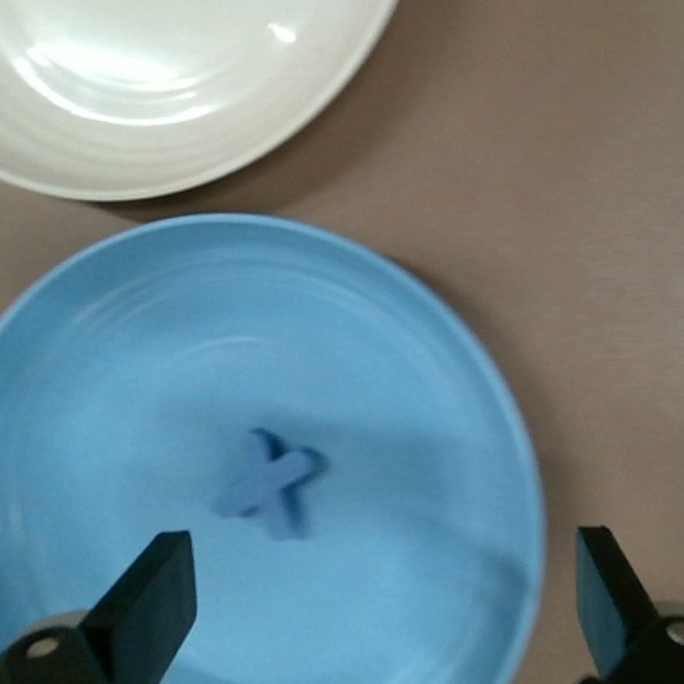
Determine the left-right offset of the cream plate at (106, 47) from the fingertips. Use m. Roughly is fine. Use signs: + is left.
+0.10
How should the TCP move vertically in its camera image, up or down, to point straight at the blue plate at (110, 400)?
up
What is the remaining forward travel for the fingers to reach the blue plate at (110, 400) (m)? Roughly is fine.
0.06
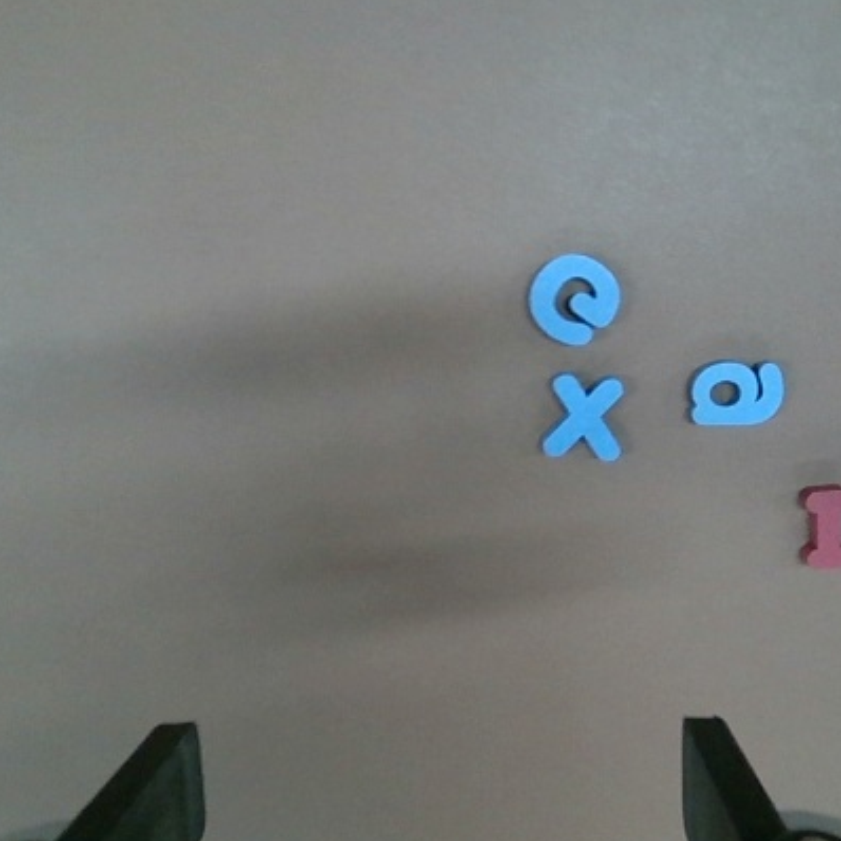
Determine the left-right offset of the blue curled letter at (592, 305) from the fingertips. Use m. Roughly is fine. Use signs: + is left.
-0.05
How should the TCP move vertically in its camera image, up or down, to point straight at the blue curled letter at (592, 305)?
up
What is the remaining forward travel for the fingers to reach the blue curled letter at (592, 305) (m)? Roughly is fine.
0.15
